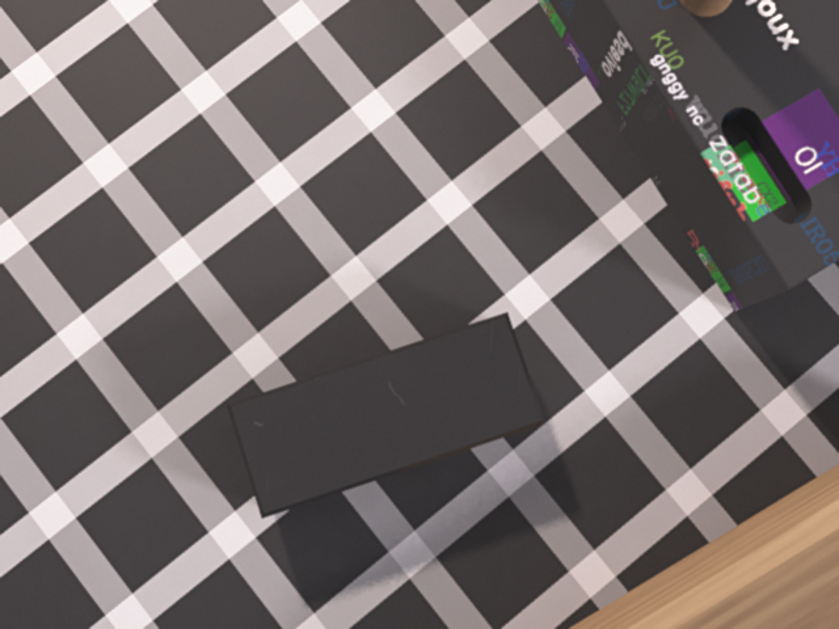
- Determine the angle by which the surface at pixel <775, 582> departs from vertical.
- 90 degrees
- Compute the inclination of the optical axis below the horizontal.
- 83 degrees
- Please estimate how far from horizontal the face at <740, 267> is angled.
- 90 degrees
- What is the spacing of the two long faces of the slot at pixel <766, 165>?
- 0.4 in
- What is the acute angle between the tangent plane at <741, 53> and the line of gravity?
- 90 degrees
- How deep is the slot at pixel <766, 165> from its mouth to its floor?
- 0.4 in
